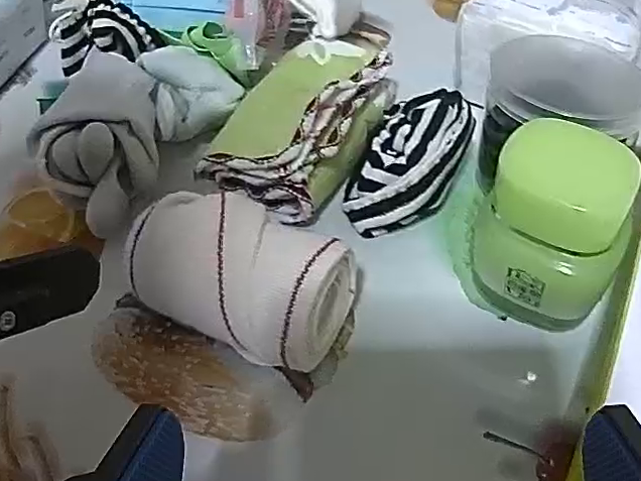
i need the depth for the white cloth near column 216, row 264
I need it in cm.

Its depth is about 18.9 cm.

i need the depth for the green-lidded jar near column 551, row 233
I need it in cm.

Its depth is about 19.1 cm.

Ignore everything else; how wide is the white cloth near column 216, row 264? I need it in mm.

My estimate is 44 mm.

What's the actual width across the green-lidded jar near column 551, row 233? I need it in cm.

Roughly 5.0 cm.

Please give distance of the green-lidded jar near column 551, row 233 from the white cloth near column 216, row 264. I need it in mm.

I get 106 mm.

